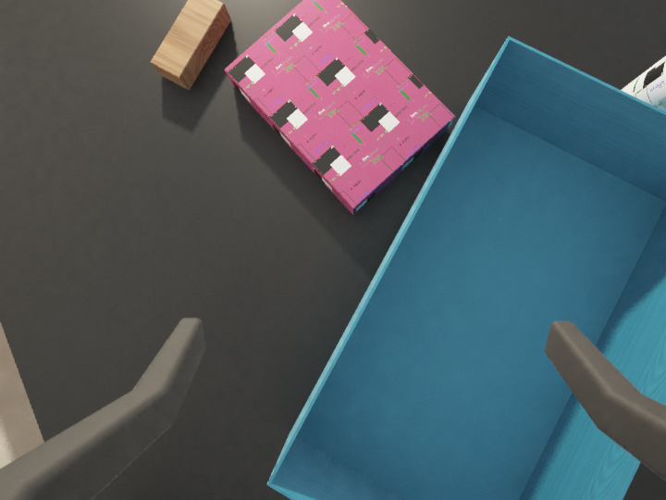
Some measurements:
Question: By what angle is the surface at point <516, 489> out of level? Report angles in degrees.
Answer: 1 degree.

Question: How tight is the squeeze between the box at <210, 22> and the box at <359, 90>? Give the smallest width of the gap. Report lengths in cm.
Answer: 3.7 centimetres.

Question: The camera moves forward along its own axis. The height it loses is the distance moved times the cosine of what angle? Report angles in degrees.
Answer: 6 degrees.

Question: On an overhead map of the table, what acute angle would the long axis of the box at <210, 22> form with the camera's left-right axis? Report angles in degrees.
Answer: 61 degrees.

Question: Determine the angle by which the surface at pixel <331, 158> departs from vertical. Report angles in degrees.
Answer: 90 degrees.

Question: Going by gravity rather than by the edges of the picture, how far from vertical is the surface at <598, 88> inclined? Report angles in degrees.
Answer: 1 degree.

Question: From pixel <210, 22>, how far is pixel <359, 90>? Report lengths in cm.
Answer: 16.2 centimetres.

